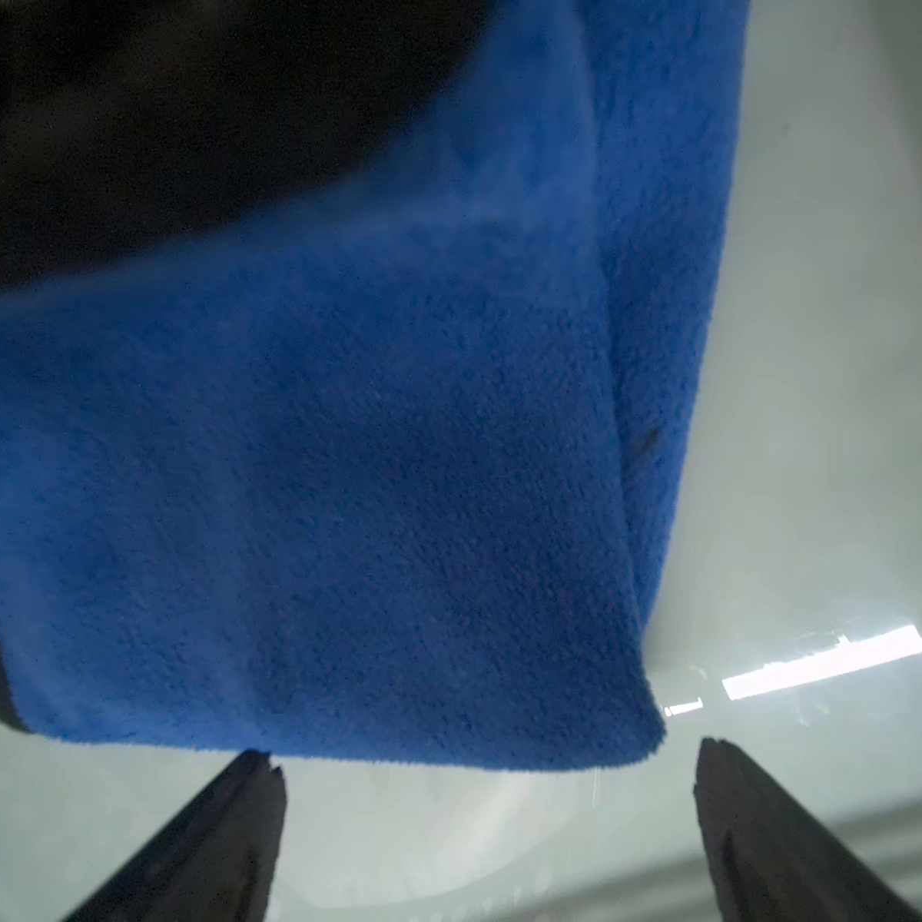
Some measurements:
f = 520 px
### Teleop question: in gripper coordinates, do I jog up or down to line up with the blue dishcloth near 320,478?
Go up.

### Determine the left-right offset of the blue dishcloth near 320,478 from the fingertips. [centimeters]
I'd say 3.3 cm to the left.

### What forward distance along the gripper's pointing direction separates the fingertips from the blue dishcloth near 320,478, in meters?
About 0.025 m, forward only.

